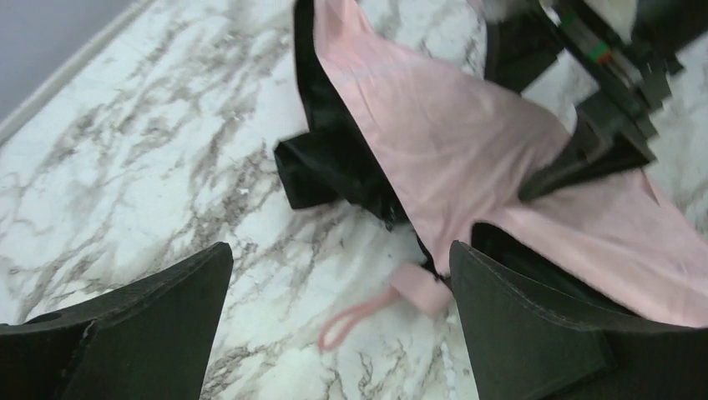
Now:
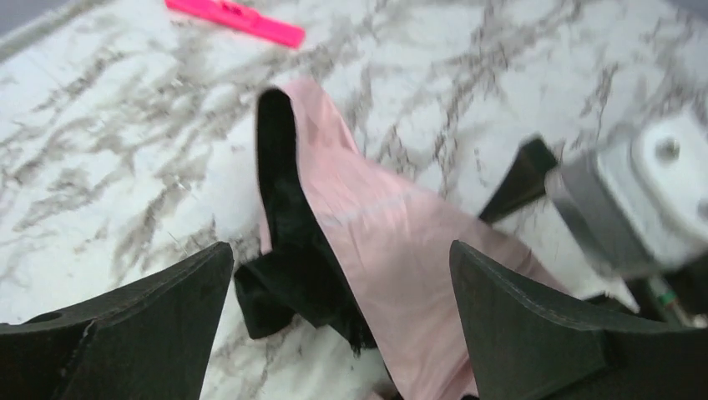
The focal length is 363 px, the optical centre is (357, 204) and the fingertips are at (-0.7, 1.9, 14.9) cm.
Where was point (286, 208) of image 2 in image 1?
[321, 105]
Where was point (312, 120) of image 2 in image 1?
[333, 9]
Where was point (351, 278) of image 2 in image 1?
[364, 130]
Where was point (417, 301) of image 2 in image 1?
[430, 149]
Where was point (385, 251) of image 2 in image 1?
[392, 104]
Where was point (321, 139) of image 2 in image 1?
[342, 28]
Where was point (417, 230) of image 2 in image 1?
[423, 88]
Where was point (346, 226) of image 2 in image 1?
[353, 81]
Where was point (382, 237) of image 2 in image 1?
[388, 92]
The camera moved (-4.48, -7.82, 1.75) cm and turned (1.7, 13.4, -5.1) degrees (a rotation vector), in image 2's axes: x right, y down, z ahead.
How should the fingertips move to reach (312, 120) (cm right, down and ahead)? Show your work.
Same point in image 1: (333, 9)
Lens distortion: small
Corrected for the turn = (333, 9) rotated by (-1.7, -13.4, 5.1) degrees = (264, 10)
Disparity in y = 10 - 120 = -110 px
Pixels from centre = 10 - 204 = -194 px
Depth = (focal length × move down - pixels from centre × move ahead) / disparity = (363 × (-7.82) - (-194) × 1.75) / (-110) = (-2838.66 - (-339.5)) / (-110) = -2499.16 / (-110) = 22.7 cm
Right of the camera = (x - centre x) × depth / focal length = (312 - 357) × 22.7 / 363 = -2.8 cm
Down from the camera = (y - centre y) × depth / focal length = (120 - 204) × 22.7 / 363 = -5.3 cm
From the fingertips = (right, down, depth) - fingertips = (-2.8, -5.3, 22.7) - (-0.7, 1.9, 14.9) = (-2.1, -7.2, 7.8) cm
If I closed now, would that point be between the fingertips? no
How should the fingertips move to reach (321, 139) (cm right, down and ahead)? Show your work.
Same point in image 1: (342, 28)
Lens distortion: small
Corrected for the turn = (342, 28) rotated by (-1.7, -13.4, 5.1) degrees = (271, 31)
Disparity in y = 31 - 139 = -108 px
Pixels from centre = 31 - 204 = -173 px
Depth = (focal length × move down - pixels from centre × move ahead) / disparity = (363 × (-7.82) - (-173) × 1.75) / (-108) = (-2838.66 - (-302.75)) / (-108) = -2535.91 / (-108) = 23.5 cm
Right of the camera = (x - centre x) × depth / focal length = (321 - 357) × 23.5 / 363 = -2.3 cm
Down from the camera = (y - centre y) × depth / focal length = (139 - 204) × 23.5 / 363 = -4.2 cm
From the fingertips = (right, down, depth) - fingertips = (-2.3, -4.2, 23.5) - (-0.7, 1.9, 14.9) = (-1.6, -6.1, 8.6) cm
If I closed now, would that point be between the fingertips? no
